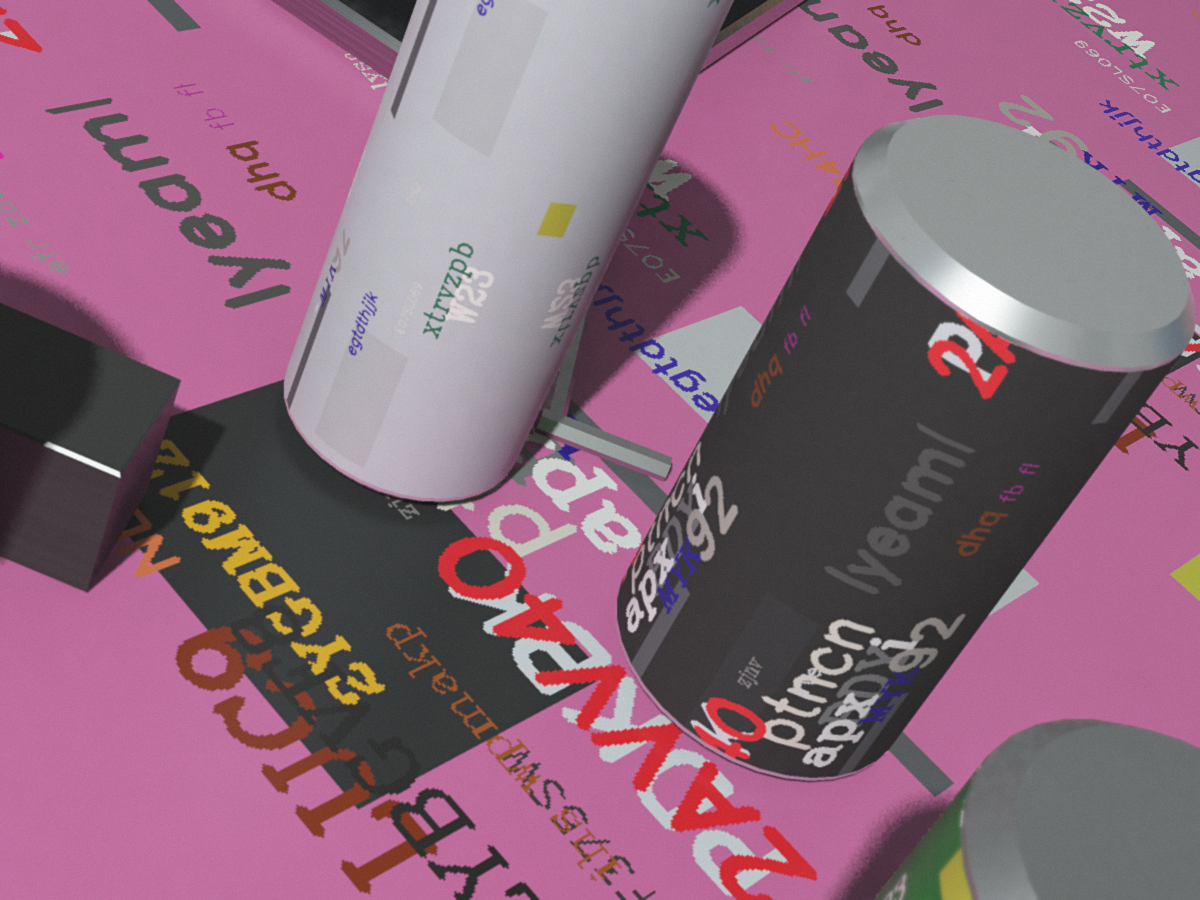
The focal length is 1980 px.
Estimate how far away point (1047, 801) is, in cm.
21.9
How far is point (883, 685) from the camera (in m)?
0.375
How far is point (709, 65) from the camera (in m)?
0.598
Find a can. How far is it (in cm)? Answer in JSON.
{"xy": [898, 442], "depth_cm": 33.6}
